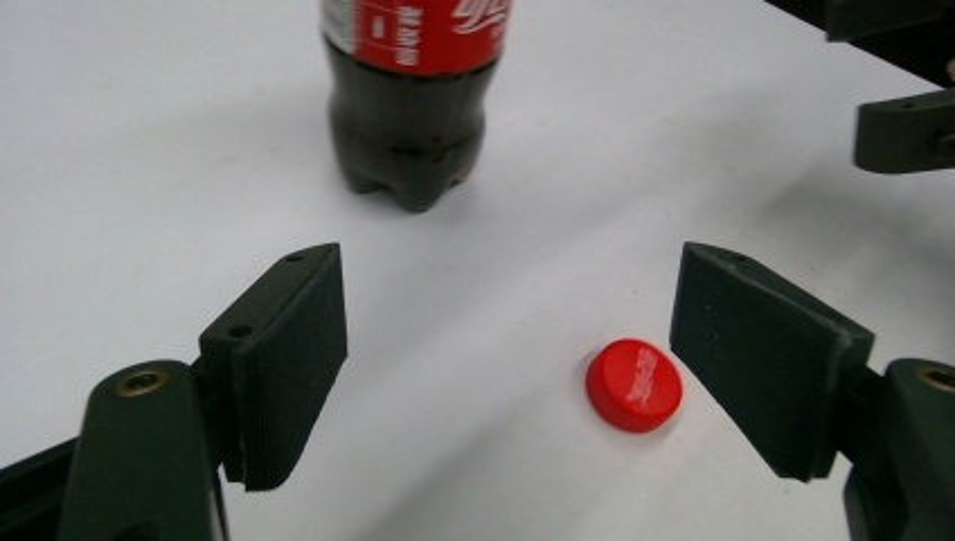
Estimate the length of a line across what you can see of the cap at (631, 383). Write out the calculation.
True size ≈ 2.9 cm
Opposite edges: (599, 351), (666, 418)
Apparent size = √((666 − 599)² + (418 − 351)²) = 95 px
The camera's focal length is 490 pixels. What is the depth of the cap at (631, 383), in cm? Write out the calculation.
Distance = focal length × true size / apparent size = 490 × 2.9 / 95 = 15.0 cm
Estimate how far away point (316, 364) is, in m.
0.088
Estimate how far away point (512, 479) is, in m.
0.148
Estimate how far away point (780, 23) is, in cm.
39.2
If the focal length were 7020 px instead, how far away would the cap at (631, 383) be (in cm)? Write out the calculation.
Distance = focal length × true size / apparent size = 7020 × 2.9 / 95 = 214.3 cm
